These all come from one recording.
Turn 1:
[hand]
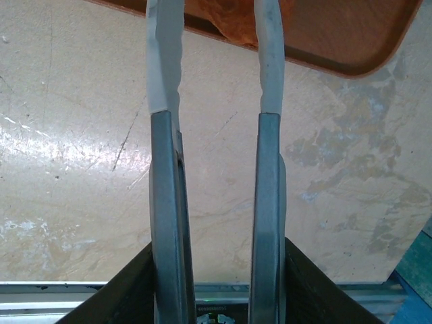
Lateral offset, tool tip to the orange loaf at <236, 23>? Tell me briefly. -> From here, 0.009 m to the right.
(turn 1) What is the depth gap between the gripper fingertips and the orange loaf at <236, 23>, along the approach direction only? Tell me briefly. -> 0.111 m in the pointing direction.
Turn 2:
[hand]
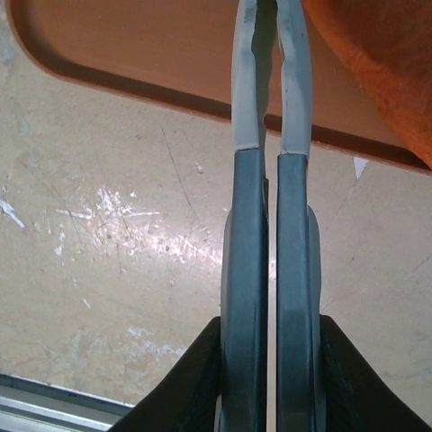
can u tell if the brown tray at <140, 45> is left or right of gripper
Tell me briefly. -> Left for the brown tray at <140, 45>.
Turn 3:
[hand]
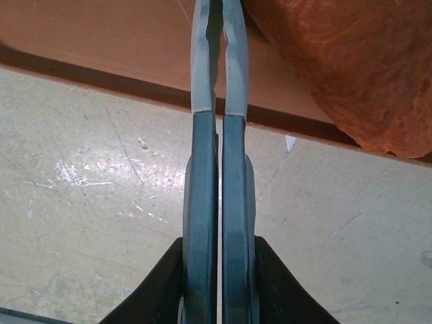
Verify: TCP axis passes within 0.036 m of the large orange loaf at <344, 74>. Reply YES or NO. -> NO
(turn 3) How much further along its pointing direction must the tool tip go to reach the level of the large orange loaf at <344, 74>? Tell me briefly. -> Roughly 0.046 m.
